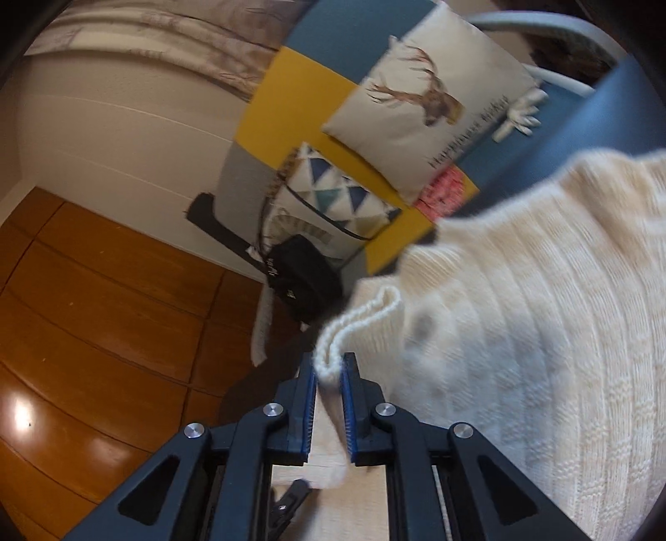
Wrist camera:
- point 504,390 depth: 4.9 inches.
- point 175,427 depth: 34.9 inches.
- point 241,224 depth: 37.7 inches.
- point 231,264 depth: 59.2 inches.
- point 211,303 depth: 52.8 inches.
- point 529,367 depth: 4.6 inches.
